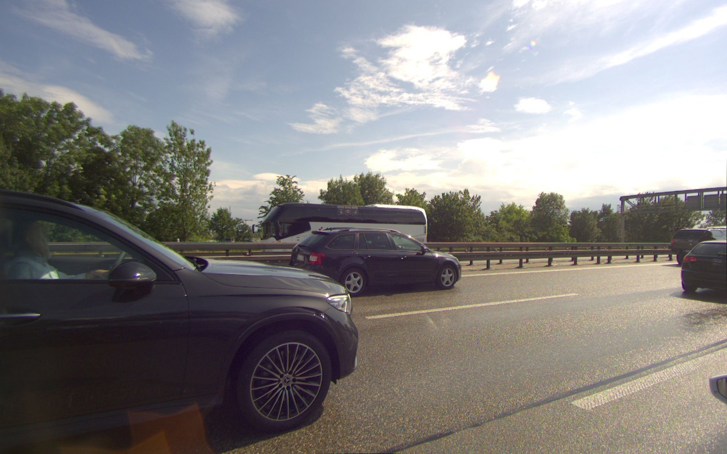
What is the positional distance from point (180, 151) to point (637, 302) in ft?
110

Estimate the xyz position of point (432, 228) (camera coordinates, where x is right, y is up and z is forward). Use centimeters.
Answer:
(506, 7, 2849)

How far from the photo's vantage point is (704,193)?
5240 cm

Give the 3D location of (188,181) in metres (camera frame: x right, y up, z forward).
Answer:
(-16.16, 4.25, 33.88)

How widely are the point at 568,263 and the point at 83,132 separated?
36.5 metres

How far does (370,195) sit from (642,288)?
37.0 meters

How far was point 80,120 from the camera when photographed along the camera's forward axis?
3105 centimetres

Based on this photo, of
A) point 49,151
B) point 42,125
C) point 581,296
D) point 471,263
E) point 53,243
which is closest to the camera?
point 53,243

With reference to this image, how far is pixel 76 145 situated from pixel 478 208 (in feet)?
146

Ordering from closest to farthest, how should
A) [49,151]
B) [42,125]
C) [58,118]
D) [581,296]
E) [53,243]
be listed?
[53,243], [581,296], [49,151], [58,118], [42,125]

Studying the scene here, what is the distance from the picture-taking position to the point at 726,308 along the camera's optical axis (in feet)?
24.7

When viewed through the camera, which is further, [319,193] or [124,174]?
[319,193]

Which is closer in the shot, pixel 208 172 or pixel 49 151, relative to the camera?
pixel 49 151

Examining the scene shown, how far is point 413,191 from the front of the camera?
61.1 m

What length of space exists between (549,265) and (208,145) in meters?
30.8

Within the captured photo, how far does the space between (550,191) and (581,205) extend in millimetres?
22134

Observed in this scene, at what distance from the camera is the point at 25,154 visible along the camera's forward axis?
29.2 metres

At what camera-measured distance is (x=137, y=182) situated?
101 feet

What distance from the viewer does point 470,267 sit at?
14.2 m

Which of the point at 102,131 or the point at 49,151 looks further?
the point at 102,131

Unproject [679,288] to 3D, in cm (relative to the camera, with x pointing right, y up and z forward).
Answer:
(828, -150, 987)

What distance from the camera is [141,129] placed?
32.2m

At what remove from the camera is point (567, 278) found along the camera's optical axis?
37.7 feet
